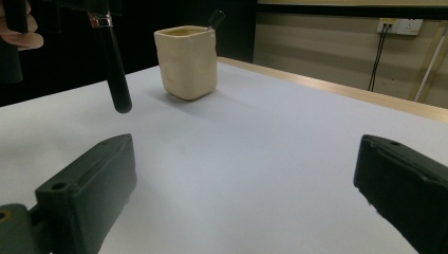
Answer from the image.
<question>Can I get the width of the cream holder?</question>
<answer>3.7 inches</answer>
<question>Looking at this photo, is the cream holder or the black brush handle farther from where the picture was taken?</question>
<answer>The cream holder</answer>
<question>Work out how far the white table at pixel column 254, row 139 is from the camera's viewpoint.</question>
<answer>11.6 inches</answer>
